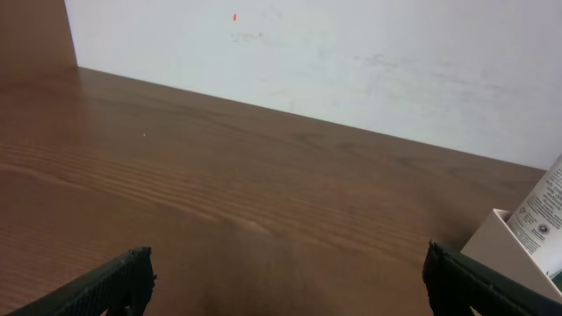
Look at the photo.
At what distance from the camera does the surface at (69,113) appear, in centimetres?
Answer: I'd estimate 47.0 centimetres.
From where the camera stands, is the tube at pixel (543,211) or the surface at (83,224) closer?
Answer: The closer one is the tube at pixel (543,211).
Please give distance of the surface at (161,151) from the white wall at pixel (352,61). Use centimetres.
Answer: Looks like 38.1 centimetres.
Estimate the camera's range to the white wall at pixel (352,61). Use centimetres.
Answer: That's 54.6 centimetres.
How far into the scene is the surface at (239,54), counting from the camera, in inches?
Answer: Depth: 22.6 inches.
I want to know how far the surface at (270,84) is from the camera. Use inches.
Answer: The surface at (270,84) sits about 23.4 inches away.
